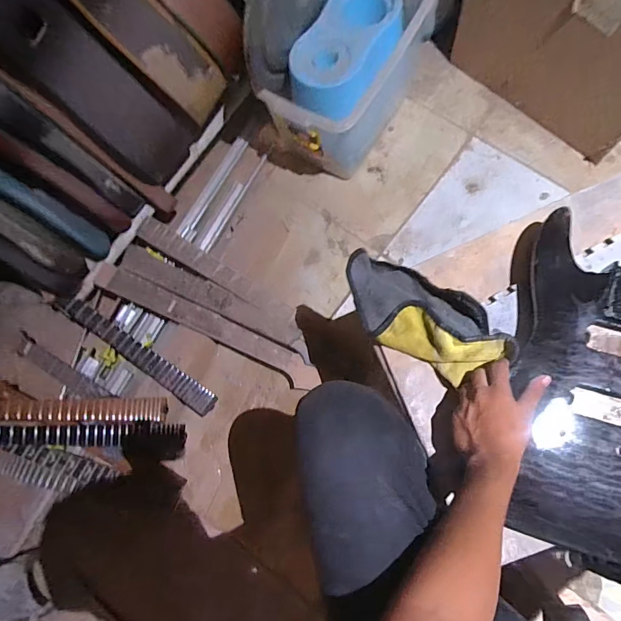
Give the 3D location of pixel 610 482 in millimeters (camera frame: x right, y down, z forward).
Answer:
(372, 214, 458)

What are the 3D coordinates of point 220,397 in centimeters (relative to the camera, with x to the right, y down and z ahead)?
(-22.4, 22.9, 100.5)

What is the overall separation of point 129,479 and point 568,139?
1363 mm

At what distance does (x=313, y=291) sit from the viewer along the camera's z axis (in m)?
1.073

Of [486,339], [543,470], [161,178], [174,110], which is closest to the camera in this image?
[543,470]

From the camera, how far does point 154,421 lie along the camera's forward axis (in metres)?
0.945

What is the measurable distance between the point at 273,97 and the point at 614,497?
0.965 metres

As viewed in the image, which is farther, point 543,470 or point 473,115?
point 473,115

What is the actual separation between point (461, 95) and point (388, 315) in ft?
2.747

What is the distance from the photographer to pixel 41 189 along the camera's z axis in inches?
38.10

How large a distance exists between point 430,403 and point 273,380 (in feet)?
1.725

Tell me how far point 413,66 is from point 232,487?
119.6 cm

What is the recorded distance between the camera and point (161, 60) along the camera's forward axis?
93.5 cm

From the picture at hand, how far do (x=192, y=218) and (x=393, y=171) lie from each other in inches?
21.51

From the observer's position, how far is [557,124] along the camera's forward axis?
3.520 ft

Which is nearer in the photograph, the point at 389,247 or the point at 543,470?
the point at 543,470

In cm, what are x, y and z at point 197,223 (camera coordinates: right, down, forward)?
(-29.4, -21.2, 113.3)

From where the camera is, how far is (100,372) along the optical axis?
1056 millimetres

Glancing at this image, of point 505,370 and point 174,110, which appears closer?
point 505,370

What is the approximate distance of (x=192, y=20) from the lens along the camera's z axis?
0.974 meters

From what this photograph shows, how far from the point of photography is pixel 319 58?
3.316 ft

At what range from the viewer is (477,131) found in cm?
114.4

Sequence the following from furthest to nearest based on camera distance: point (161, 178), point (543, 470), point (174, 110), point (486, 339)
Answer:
point (161, 178) → point (174, 110) → point (486, 339) → point (543, 470)
